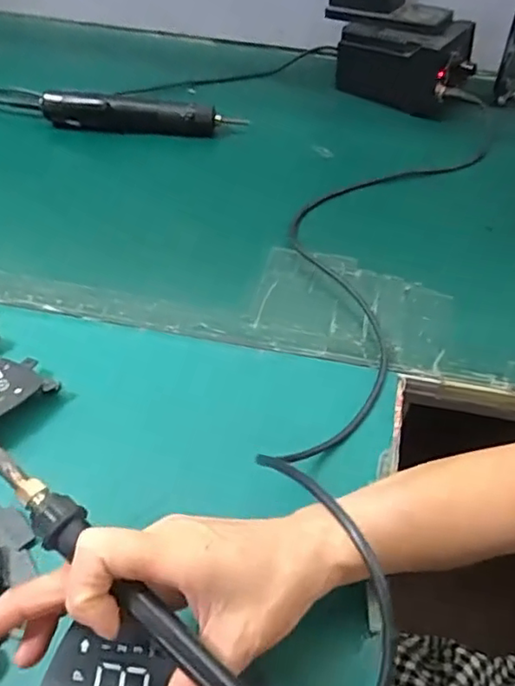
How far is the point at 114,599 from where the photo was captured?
25.6cm

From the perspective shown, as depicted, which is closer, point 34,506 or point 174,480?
point 34,506

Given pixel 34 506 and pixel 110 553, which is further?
pixel 34 506

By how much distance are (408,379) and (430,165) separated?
411 millimetres

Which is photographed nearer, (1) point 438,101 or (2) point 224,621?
(2) point 224,621

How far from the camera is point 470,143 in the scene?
73.7cm

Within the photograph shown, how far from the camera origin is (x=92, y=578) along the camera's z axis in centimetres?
24.9

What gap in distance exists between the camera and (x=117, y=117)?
697 mm

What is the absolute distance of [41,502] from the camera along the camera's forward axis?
0.281m

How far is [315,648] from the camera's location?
341 millimetres

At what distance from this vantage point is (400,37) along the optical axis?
69.9cm

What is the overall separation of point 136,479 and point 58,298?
17.2cm

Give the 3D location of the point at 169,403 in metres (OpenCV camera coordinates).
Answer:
(-0.065, 0.044, 0.457)

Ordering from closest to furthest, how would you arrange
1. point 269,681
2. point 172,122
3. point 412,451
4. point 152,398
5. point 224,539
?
point 224,539, point 269,681, point 152,398, point 412,451, point 172,122

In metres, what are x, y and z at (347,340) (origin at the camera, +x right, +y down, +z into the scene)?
(0.074, -0.002, 0.492)

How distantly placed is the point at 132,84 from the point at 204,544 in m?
0.688

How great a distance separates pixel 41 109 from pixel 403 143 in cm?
44.8

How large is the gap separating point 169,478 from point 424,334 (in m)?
0.234

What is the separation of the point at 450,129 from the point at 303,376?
1.489 feet

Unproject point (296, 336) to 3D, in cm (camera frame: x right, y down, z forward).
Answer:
(3.2, -0.5, 49.5)

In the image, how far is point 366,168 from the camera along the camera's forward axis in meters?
0.807

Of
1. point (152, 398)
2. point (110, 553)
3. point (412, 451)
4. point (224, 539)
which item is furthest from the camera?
point (412, 451)

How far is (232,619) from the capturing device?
0.268 metres
